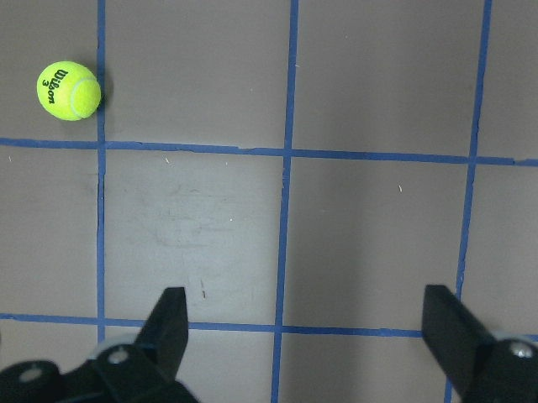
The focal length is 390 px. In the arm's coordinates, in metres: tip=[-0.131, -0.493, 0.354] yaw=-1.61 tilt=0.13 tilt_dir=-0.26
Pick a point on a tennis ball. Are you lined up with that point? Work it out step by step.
Tennis ball: pixel (68, 87)
Where the gripper would land: (283, 207)
Error right in the image ≈ -0.242 m
Error up in the image ≈ 0.145 m
Image right, in the arm's axes = (cos(yaw), sin(yaw)) = (cos(-1.61), sin(-1.61)) = (-0.039, -0.999)
Image up, in the arm's axes = (-sin(yaw), cos(yaw)) = (0.999, -0.039)
Move = error right × image right + error up × image up = -0.242 × (-0.039, -0.999) + 0.145 × (0.999, -0.039) = (0.154, 0.236) m
Target = tip + move = (-0.131, -0.493) + (0.154, 0.236) = (0.023, -0.257) m
Distance to move = √(0.154² + 0.236²) = 0.282 m
Lined up (within 0.02 m)? 0.282 ≥ 0.02, so no
